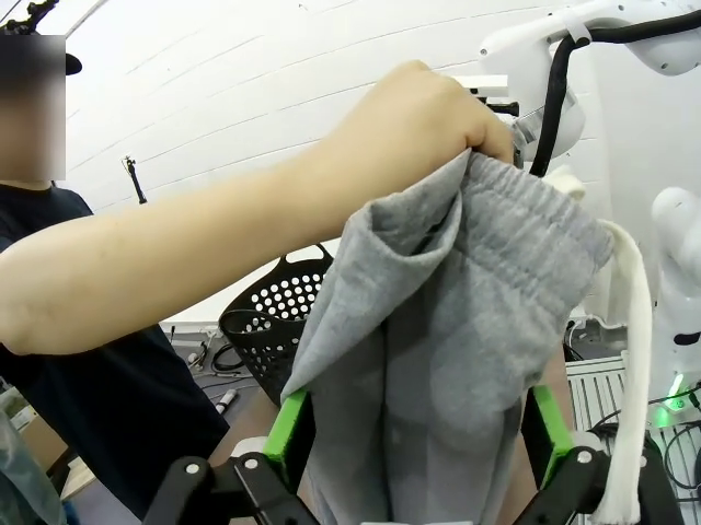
Between the spot at pixel (x=644, y=257) and the spot at pixel (x=99, y=147), the more distant from the lens is the spot at pixel (x=99, y=147).
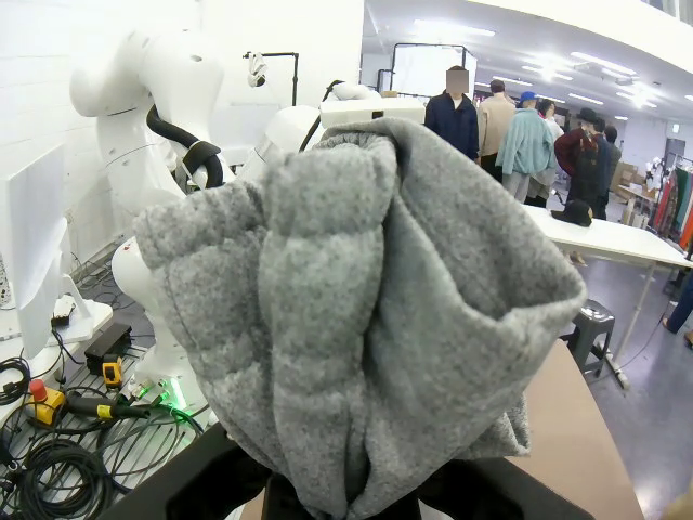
Between the spot at pixel (x=72, y=403) and the spot at pixel (x=48, y=66), the more distant from the lens is the spot at pixel (x=48, y=66).
